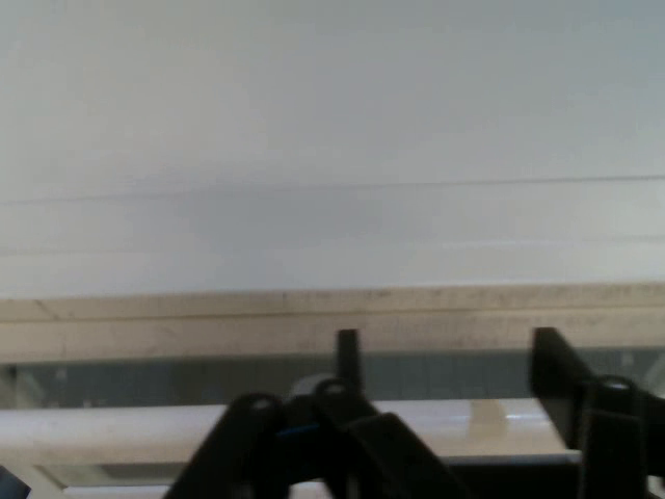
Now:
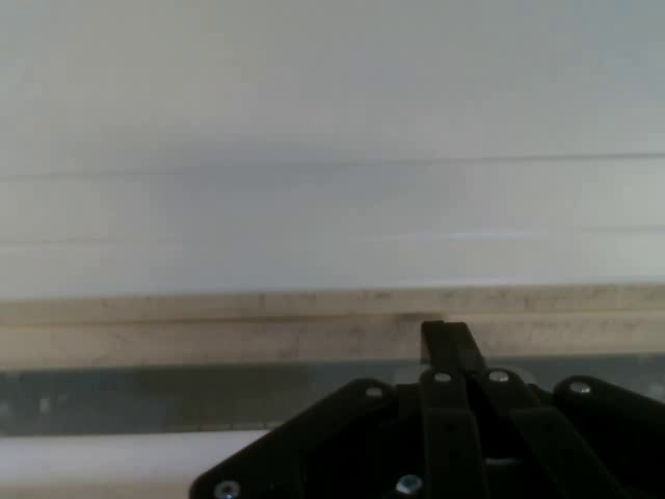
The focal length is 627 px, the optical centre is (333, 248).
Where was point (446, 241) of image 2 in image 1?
[434, 249]
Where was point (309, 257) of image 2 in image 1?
[320, 262]
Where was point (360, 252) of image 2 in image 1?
[362, 258]
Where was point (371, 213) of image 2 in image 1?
[372, 226]
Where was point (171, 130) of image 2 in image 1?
[206, 158]
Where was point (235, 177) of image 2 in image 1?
[259, 197]
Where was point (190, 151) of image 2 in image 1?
[221, 176]
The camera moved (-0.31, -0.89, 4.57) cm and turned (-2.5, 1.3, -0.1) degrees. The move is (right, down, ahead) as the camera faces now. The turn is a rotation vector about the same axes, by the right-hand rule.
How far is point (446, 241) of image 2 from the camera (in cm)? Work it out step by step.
Same point in image 1: (434, 249)
Lens distortion: small
Without the rotation = (434, 249) rotated by (2.5, -1.3, 0.1) degrees = (420, 222)
Shift in x = 420 − 446 = -26 px
Pixels from centre = 420 − 333 = 87 px
Depth = (focal length × move right − pixels from centre × move ahead) / shift = (627 × (-0.31) − 87 × 4.57) / (-26) = (-194.37 − 397.59) / (-26) = -591.96 / (-26) = 22.8 cm
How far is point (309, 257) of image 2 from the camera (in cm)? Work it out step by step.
Same point in image 1: (320, 262)
Lens distortion: small
Without the rotation = (320, 262) rotated by (2.5, -1.3, 0.1) degrees = (306, 235)
Shift in y = 235 − 257 = -22 px
Pixels from centre = 235 − 248 = -13 px
Depth = (focal length × move down − pixels from centre × move ahead) / shift = (627 × (-0.89) − (-13) × 4.57) / (-22) = (-558.03 − (-59.41)) / (-22) = -498.62 / (-22) = 22.7 cm
